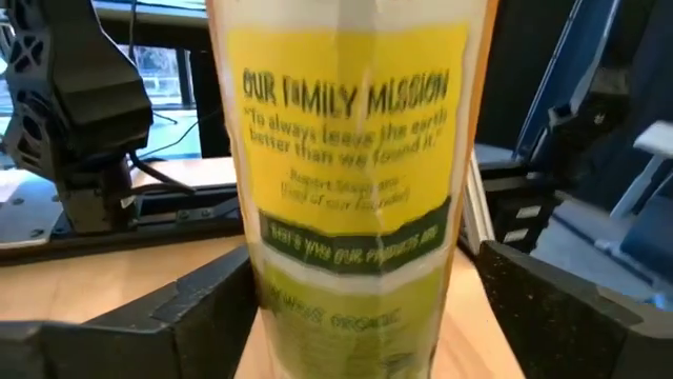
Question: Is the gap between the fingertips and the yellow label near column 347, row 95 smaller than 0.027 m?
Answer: no

